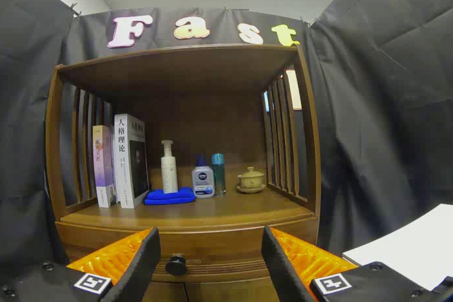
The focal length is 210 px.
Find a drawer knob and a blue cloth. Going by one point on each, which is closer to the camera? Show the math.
Drawer knob: at (175, 267), depth: about 30.6 cm
Blue cloth: at (183, 197), depth: about 54.0 cm
Compare the depths: 30.6 < 54.0
Closer to the camera: drawer knob
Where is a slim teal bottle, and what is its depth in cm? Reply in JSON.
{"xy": [218, 162], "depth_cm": 60.7}
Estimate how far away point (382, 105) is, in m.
0.781
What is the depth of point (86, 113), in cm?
50.7
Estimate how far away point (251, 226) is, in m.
0.355
